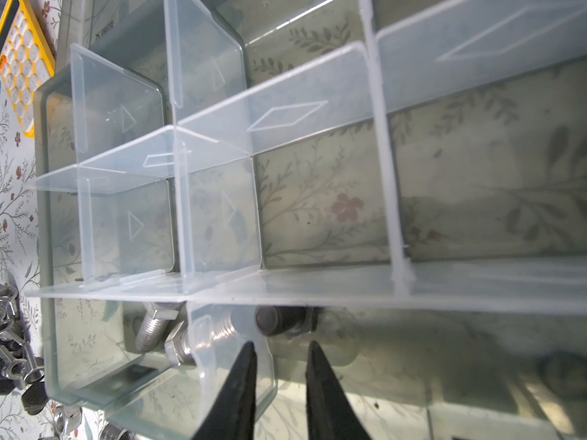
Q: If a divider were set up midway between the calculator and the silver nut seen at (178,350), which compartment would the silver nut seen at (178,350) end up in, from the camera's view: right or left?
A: Right
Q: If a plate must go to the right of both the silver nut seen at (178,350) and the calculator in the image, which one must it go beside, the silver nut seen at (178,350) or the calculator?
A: The silver nut
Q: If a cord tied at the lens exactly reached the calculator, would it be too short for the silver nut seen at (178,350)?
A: No
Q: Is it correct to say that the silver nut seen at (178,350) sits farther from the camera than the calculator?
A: No
